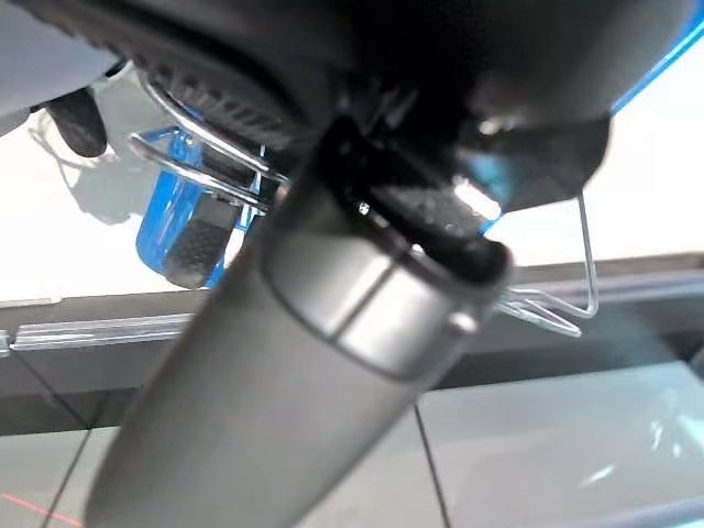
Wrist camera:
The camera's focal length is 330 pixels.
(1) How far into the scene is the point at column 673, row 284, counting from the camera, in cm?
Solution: 70.6
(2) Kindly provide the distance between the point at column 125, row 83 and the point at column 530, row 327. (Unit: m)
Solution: 0.842
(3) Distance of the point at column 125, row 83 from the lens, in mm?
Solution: 452
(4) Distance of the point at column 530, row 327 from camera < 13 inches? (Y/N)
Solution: N.
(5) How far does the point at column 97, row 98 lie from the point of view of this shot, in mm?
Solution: 457
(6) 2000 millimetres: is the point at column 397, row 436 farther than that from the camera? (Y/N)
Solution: N.
